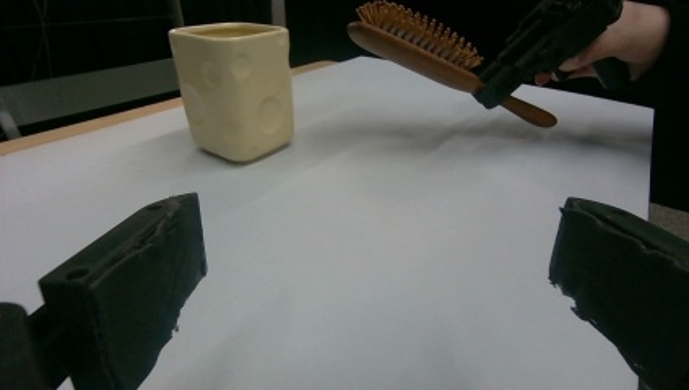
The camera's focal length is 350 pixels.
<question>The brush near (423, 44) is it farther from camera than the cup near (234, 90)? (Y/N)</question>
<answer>Y</answer>
